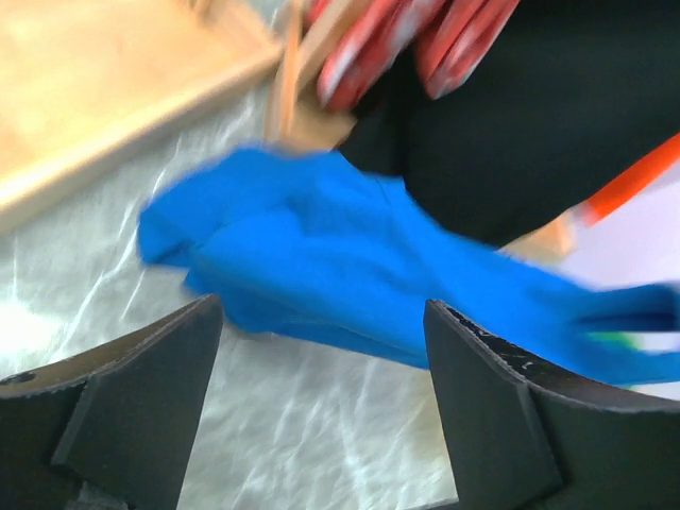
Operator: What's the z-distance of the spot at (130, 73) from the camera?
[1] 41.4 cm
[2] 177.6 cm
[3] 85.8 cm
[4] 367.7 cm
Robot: 1
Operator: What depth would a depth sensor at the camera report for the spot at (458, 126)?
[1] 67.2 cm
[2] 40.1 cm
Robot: 2
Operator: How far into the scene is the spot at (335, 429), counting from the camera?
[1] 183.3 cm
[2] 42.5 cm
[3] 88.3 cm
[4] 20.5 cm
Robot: 2
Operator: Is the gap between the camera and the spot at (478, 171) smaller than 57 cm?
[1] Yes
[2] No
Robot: 1
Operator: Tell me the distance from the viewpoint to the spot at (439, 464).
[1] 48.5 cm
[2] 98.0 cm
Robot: 1
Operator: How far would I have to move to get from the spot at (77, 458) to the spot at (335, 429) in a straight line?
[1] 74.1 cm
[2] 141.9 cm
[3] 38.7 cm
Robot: 3
